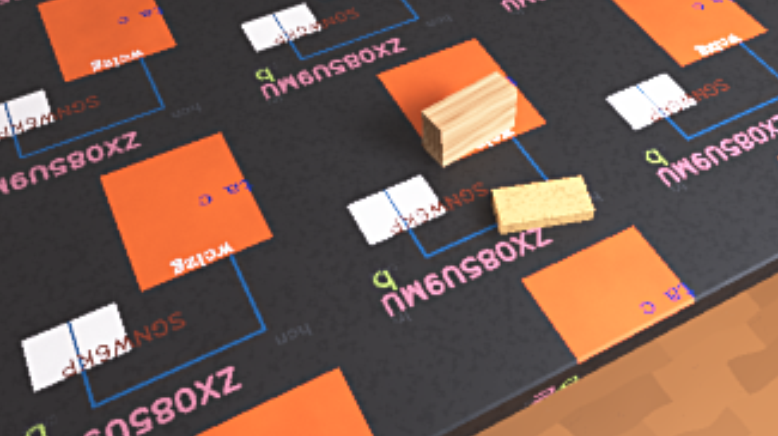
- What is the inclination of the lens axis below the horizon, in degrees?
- 53 degrees
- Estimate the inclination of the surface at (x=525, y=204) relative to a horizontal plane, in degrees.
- 0 degrees
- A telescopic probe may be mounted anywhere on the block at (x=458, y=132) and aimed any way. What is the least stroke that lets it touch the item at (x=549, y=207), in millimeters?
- 43mm
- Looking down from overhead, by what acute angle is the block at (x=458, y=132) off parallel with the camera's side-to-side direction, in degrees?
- 34 degrees
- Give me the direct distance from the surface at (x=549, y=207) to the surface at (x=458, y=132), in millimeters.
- 81mm
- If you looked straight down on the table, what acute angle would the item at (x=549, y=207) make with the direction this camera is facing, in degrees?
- 87 degrees
